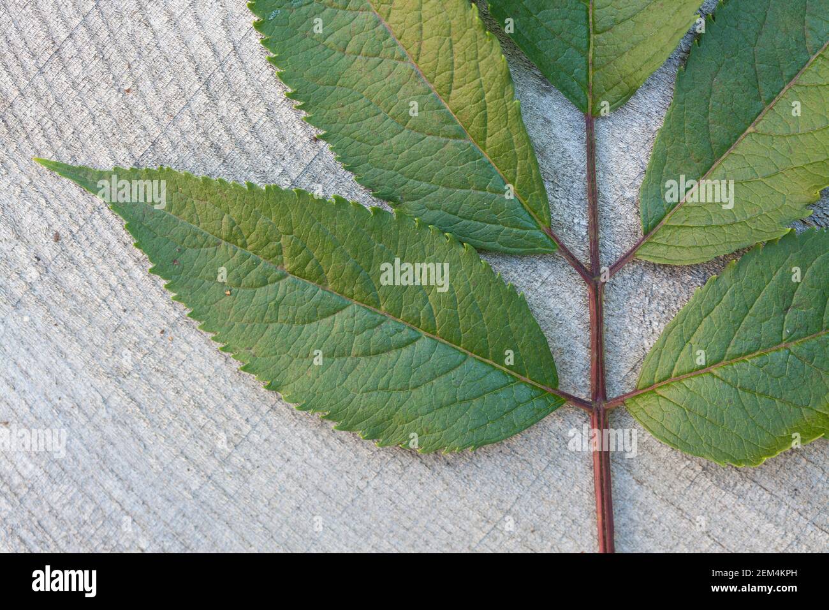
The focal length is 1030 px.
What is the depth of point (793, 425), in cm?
16.6
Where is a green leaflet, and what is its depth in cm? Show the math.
Location: (345, 309)
Opposite edges: (38, 160), (552, 409)
Apparent size = √((552 − 38)² + (409 − 160)²) = 571 px
True size ≈ 9.3 cm
Depth = focal length × true size ÷ apparent size = 1030 × 9.3 ÷ 571 = 16.8 cm
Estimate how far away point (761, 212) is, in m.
0.171
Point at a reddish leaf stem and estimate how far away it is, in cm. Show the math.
Location: (597, 348)
Opposite edges: (588, 116), (604, 551)
Apparent size = √((604 − 588)² + (551 − 116)²) = 435 px
True size ≈ 7.5 cm
Depth = focal length × true size ÷ apparent size = 1030 × 7.5 ÷ 435 = 17.8 cm
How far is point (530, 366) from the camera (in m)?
0.172
